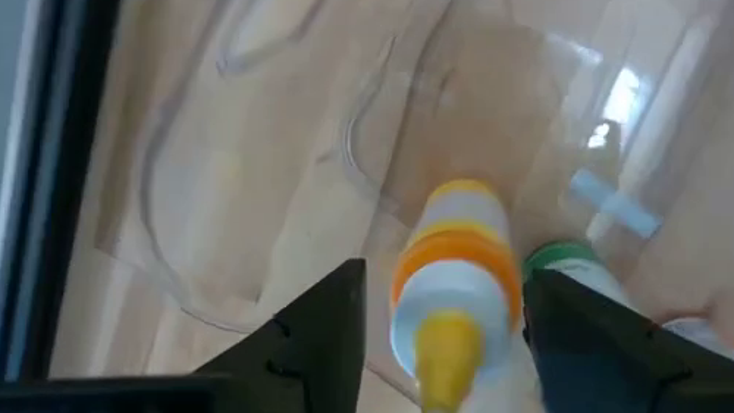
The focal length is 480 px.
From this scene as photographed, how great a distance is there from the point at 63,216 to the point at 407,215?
17.0cm

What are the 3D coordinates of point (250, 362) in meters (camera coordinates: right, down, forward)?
(-0.015, 0.020, 0.063)

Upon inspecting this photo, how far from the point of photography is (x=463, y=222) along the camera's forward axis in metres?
0.137

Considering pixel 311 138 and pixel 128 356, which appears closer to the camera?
pixel 311 138

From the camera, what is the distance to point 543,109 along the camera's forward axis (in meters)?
0.185

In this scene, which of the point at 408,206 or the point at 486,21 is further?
the point at 408,206

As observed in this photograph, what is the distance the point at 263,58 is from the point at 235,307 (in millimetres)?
121

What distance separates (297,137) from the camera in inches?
8.40

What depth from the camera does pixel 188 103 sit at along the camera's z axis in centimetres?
22.2

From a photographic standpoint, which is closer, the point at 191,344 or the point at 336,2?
the point at 336,2

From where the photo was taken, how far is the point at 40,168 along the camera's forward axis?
0.771 ft

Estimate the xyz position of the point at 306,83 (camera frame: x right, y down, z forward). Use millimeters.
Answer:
(-26, -53, 206)

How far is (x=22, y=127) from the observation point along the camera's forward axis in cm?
23.2

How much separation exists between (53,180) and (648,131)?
265 millimetres

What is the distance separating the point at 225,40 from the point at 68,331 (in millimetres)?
183

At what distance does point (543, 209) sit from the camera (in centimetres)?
19.4

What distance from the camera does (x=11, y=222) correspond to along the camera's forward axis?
24.9 centimetres
